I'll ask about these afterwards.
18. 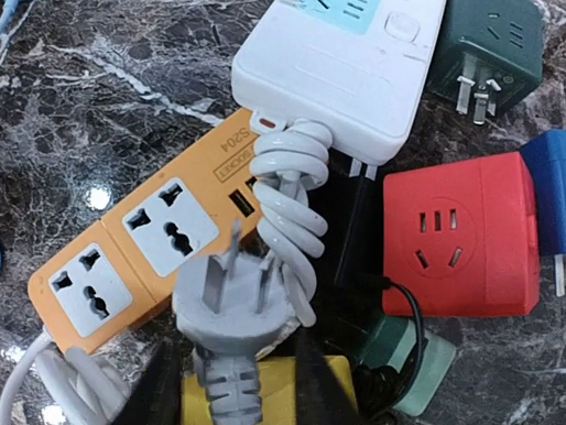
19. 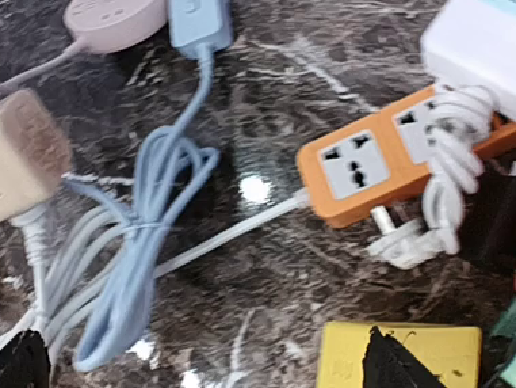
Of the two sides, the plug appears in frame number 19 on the left.
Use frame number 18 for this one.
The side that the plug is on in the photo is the right.
